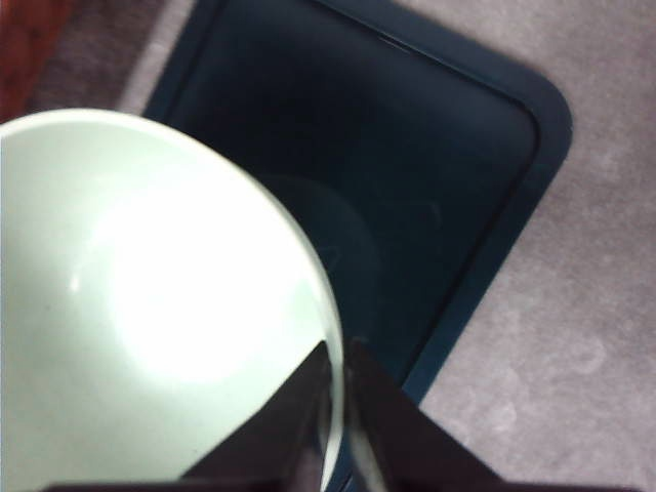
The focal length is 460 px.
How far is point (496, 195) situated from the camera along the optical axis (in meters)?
0.18

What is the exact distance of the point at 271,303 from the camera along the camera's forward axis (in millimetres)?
158

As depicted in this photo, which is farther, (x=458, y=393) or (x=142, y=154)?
(x=458, y=393)

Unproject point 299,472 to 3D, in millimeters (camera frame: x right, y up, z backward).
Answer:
(-6, -35, -72)

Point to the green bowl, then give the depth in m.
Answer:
(133, 308), 0.167 m

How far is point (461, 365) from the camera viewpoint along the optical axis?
192 millimetres

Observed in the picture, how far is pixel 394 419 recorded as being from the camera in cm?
8.3

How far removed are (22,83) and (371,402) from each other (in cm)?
20.8

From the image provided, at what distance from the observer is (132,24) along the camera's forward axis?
0.20m

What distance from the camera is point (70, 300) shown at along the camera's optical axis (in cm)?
16.1

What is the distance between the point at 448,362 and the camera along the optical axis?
0.19 metres

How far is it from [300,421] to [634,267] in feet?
0.52

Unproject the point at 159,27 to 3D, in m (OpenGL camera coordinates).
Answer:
(-0.076, 0.093, -0.199)

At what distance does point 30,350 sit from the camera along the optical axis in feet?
0.51

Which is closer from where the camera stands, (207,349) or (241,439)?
(241,439)

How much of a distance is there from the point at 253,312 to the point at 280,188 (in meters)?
0.06

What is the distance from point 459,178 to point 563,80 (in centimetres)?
5.4

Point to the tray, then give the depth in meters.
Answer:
(431, 205), 0.186 meters

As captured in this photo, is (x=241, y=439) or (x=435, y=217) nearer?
(x=241, y=439)
